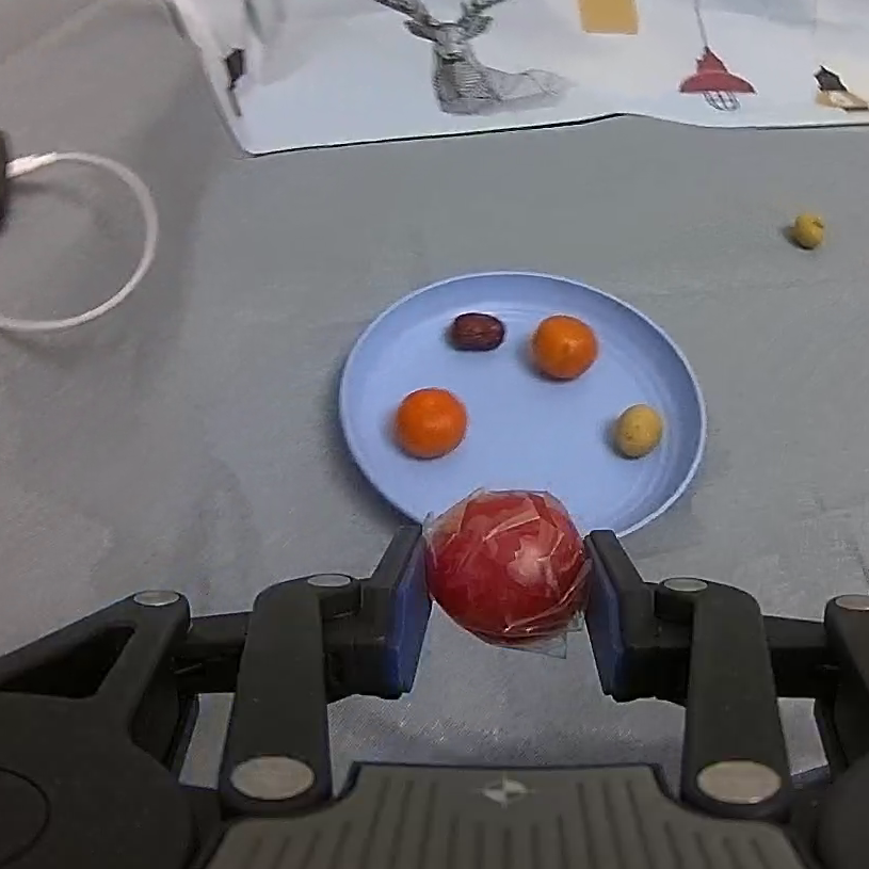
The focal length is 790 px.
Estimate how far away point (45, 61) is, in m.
0.392
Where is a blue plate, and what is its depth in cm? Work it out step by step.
Location: (365, 391)
Endpoints: (337, 389), (705, 410)
Apparent size = √((705 - 337)² + (410 - 389)²) = 369 px
Physical size ≈ 20.5 cm
Depth = focal length × physical size / apparent size = 790 × 20.5 / 369 = 43.9 cm
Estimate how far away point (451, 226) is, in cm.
56.9
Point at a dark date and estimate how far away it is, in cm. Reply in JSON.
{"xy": [477, 333], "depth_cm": 47.4}
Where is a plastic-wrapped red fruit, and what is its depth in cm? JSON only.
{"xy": [509, 580], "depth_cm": 13.4}
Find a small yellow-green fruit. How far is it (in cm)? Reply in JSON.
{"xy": [807, 228], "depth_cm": 57.8}
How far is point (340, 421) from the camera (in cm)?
40.8
